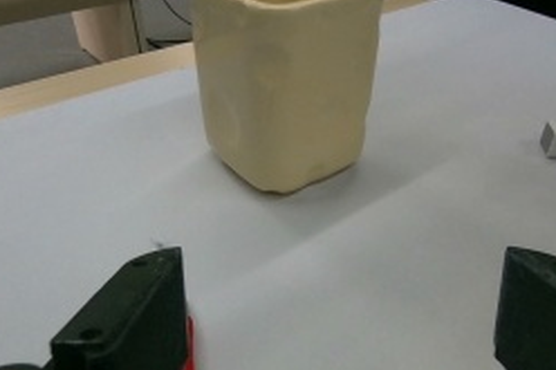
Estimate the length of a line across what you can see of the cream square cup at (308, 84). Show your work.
True size ≈ 9.6 cm
Edge pixels: (200, 84), (371, 84)
Size in pixels = 371 - 200 = 171 px
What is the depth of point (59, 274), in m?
0.245
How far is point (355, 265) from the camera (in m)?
0.256
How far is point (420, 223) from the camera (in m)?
0.283
